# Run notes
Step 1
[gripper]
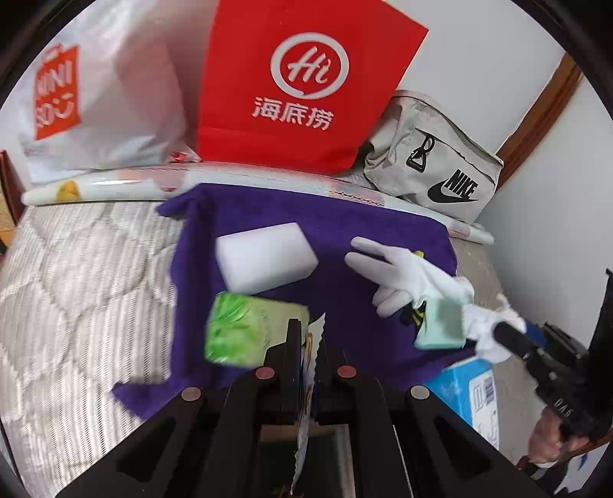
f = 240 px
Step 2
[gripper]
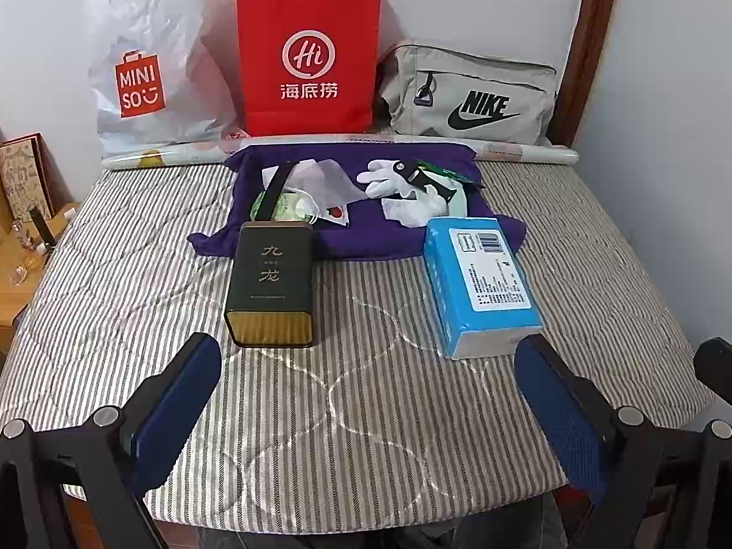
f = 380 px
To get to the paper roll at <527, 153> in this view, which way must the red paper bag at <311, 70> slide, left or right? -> right
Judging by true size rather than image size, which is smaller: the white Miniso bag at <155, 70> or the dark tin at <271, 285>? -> the dark tin
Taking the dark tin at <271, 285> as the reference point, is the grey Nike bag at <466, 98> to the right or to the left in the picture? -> right
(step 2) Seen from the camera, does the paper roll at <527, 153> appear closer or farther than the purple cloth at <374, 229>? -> farther
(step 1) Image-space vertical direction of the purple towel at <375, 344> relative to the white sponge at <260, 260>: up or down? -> down
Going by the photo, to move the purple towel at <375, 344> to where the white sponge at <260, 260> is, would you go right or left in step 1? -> left
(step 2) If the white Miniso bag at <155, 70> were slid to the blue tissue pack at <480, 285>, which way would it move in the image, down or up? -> down
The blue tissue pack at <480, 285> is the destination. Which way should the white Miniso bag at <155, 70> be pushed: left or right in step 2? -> right
